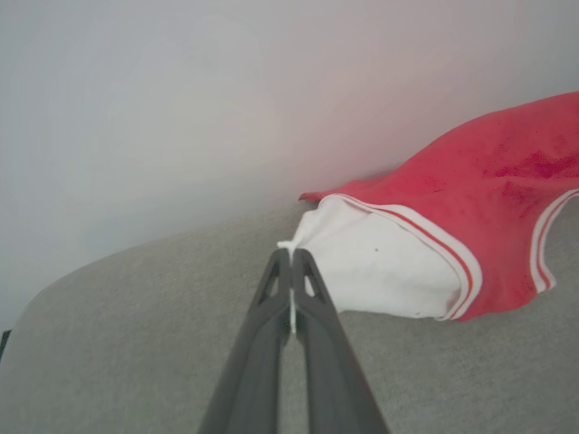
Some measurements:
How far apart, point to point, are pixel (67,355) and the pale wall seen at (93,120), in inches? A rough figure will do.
8in

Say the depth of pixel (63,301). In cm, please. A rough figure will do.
27cm

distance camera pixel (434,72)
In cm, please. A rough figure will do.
31cm

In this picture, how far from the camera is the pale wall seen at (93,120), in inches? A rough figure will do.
11in

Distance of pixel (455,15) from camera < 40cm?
yes

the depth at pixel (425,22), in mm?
266mm

